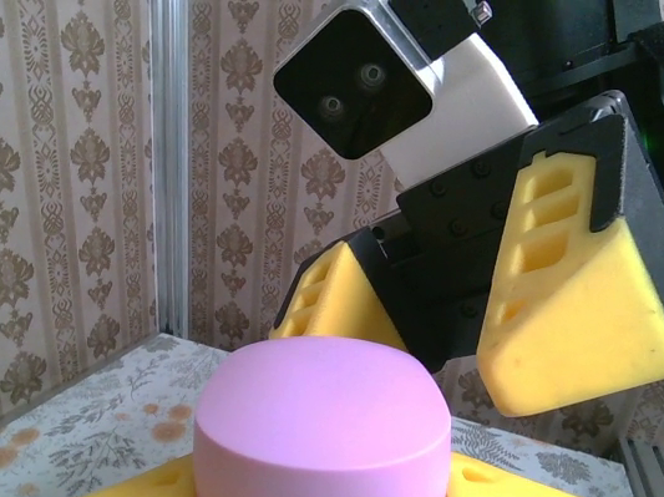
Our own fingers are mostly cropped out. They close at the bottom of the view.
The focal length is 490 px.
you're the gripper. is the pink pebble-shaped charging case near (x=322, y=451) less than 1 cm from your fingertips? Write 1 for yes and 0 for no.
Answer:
0
